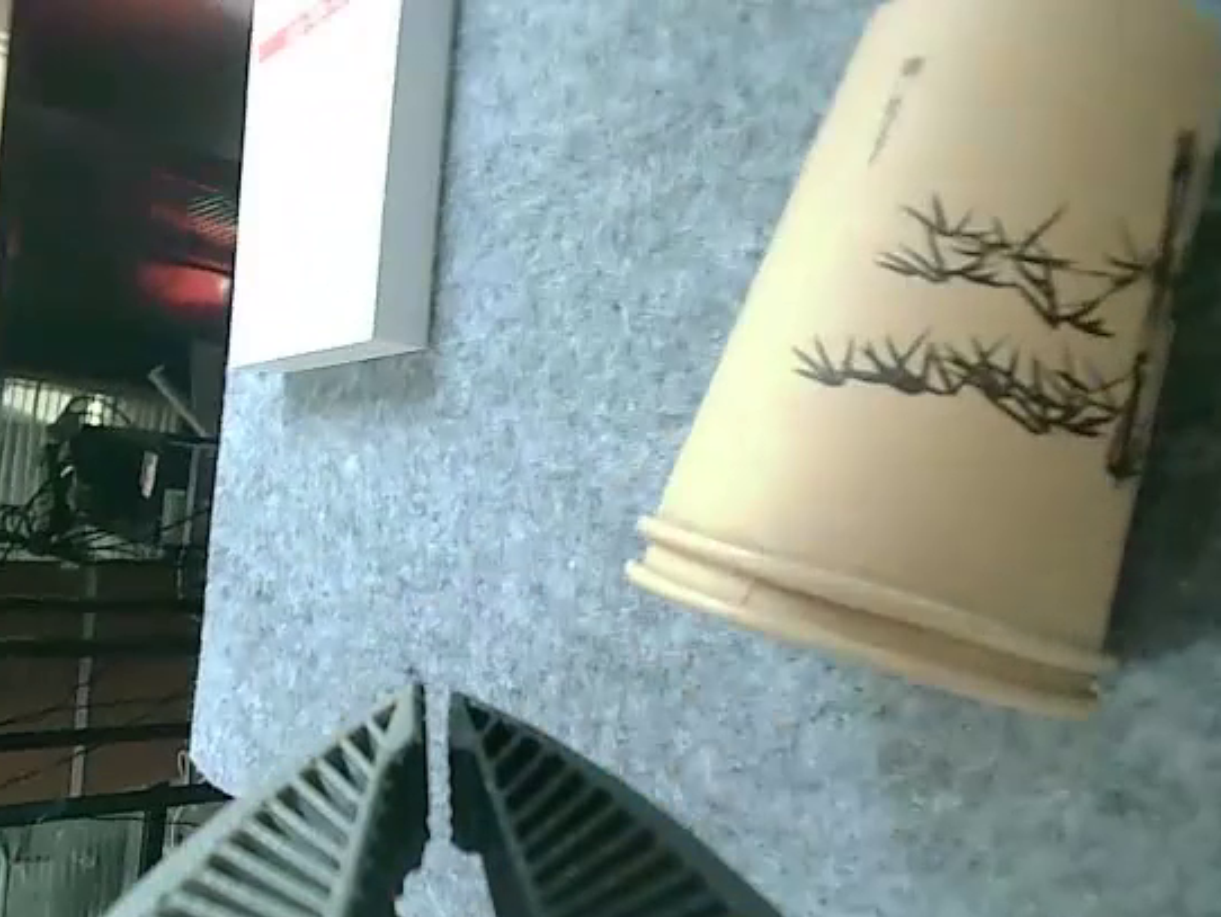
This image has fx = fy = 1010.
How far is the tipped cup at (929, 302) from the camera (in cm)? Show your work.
True size ≈ 5.3 cm
Edges: (766, 251), (1163, 375)
Size in the image = √((1163 − 766)² + (375 − 251)²) = 416 px
Depth = focal length × true size ÷ size in the image = 1010 × 5.3 ÷ 416 = 12.9 cm
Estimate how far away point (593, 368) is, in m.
0.262
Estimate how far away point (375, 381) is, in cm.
34.5
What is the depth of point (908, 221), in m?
0.128
